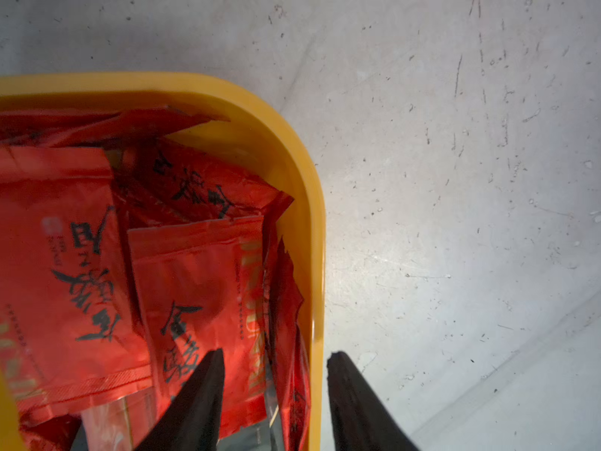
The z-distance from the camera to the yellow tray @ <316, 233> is 4 inches.
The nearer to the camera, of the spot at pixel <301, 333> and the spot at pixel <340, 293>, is the spot at pixel <301, 333>.
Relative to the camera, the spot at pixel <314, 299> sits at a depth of 4 inches.
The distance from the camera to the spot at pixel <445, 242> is 7 inches.
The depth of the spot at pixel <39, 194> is 3 inches.
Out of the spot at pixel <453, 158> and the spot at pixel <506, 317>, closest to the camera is the spot at pixel <453, 158>.
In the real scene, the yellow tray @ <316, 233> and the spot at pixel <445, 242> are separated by 5 inches, point to point.
